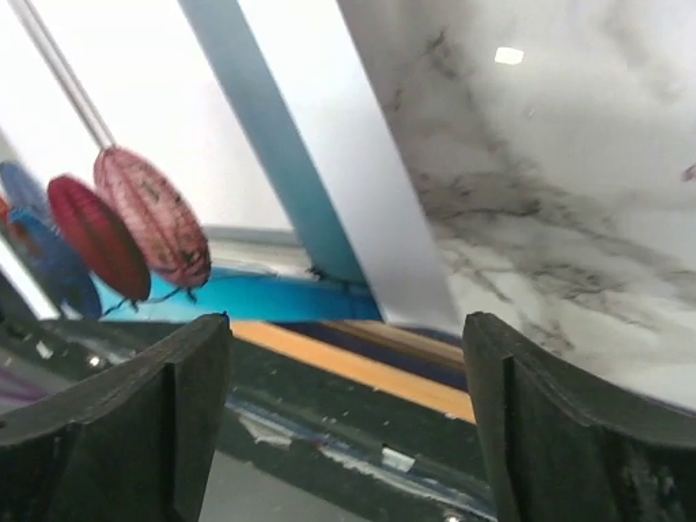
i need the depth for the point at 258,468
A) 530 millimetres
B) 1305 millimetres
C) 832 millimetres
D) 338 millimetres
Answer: D)
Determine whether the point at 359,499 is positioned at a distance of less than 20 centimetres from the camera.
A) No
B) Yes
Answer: A)
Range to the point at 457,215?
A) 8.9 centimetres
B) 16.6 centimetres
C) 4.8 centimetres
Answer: B)
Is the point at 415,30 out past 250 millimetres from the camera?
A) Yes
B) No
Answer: B)
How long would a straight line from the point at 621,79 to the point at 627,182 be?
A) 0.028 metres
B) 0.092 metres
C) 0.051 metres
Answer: A)
